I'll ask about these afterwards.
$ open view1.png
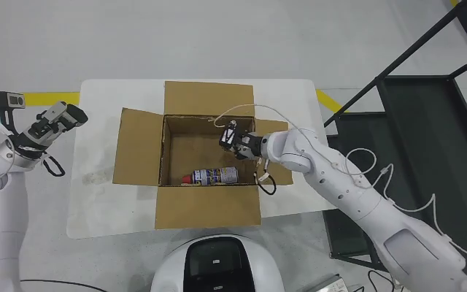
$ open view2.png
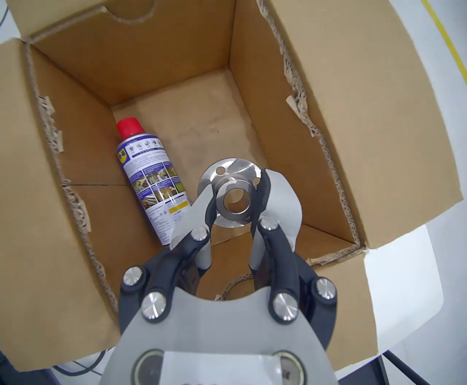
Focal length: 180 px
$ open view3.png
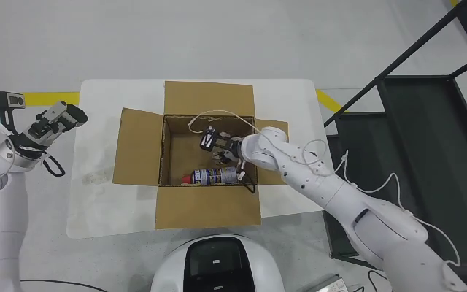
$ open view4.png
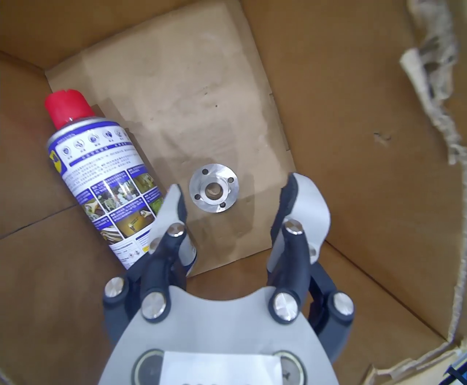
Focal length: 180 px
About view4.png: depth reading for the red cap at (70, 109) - 0.14 m
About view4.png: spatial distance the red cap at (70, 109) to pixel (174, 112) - 0.09 m
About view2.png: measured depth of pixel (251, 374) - 0.04 m
